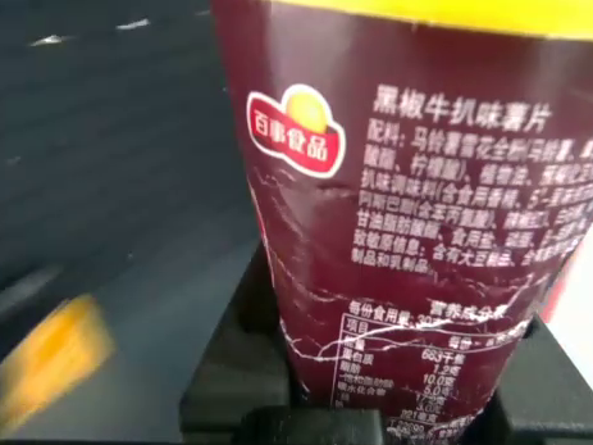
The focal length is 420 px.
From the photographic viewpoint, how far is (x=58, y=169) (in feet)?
1.160

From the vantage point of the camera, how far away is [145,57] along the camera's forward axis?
377mm

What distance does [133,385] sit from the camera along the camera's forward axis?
15.21 inches

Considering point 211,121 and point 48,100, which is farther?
point 211,121

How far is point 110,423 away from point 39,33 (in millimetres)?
300

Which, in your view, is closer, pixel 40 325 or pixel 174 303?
pixel 40 325

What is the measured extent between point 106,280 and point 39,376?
0.328ft

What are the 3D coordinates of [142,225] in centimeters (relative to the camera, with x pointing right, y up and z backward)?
(-15.1, -0.2, -43.6)

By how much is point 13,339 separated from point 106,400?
3.64 inches

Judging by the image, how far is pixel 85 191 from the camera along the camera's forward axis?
378mm

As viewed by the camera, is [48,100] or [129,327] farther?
[129,327]

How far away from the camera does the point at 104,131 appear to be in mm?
372

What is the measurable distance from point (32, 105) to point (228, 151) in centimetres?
20.5

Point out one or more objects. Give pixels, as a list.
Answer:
- can (437, 226)

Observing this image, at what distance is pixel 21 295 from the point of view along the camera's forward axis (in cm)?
33.9

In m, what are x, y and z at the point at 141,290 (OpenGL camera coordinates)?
(-0.162, -0.072, -0.461)

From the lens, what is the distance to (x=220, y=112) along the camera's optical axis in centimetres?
46.6

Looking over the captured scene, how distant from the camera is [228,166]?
50.2 centimetres
